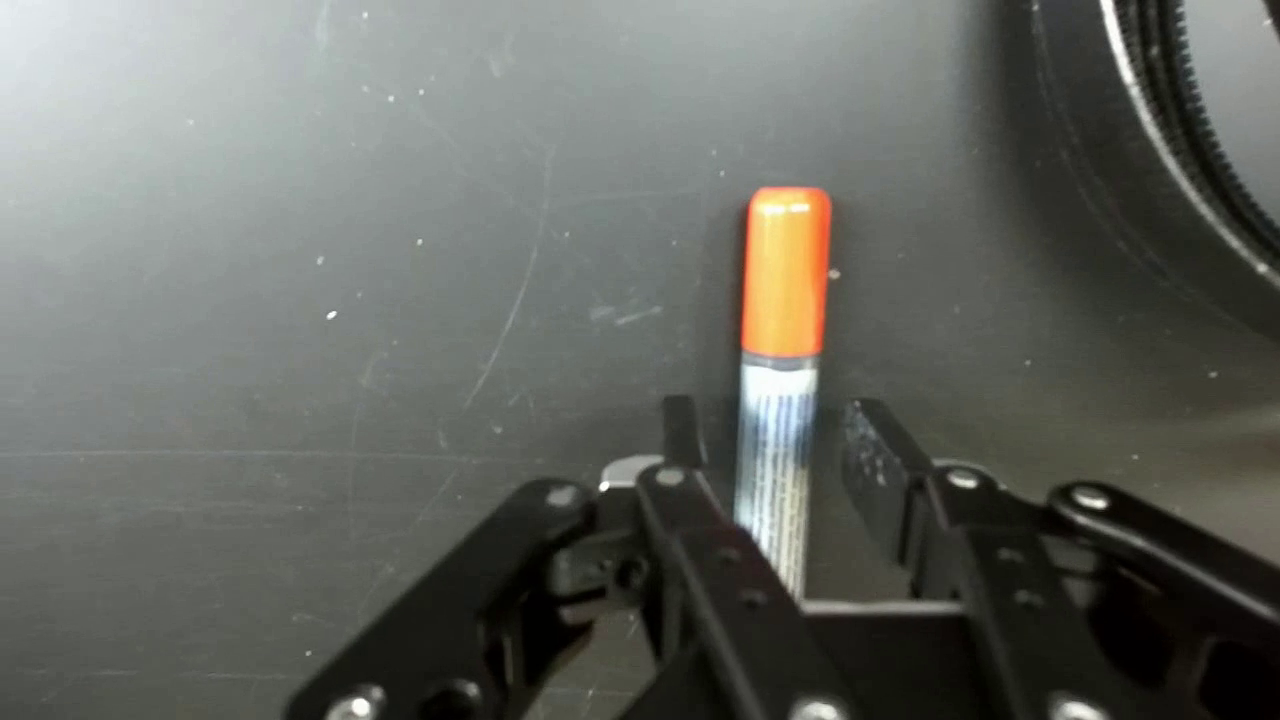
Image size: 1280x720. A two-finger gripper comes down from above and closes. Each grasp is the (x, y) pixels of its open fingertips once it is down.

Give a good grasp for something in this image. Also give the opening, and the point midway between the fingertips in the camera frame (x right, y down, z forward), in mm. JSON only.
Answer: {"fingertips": [[697, 371], [857, 371]], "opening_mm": 39, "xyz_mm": [33, 2, 179]}

